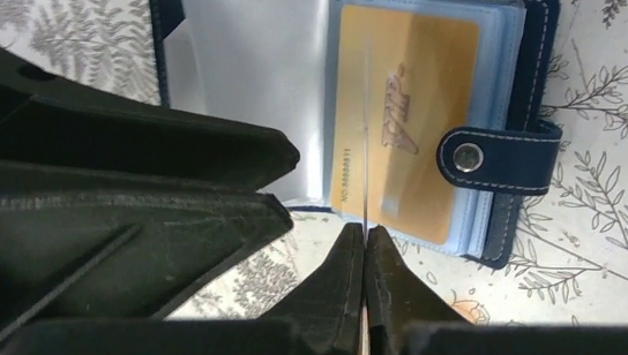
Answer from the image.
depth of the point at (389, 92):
18.4 centimetres
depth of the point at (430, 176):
18.6 centimetres
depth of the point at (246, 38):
19.2 centimetres
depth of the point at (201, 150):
15.0 centimetres
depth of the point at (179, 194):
12.2 centimetres
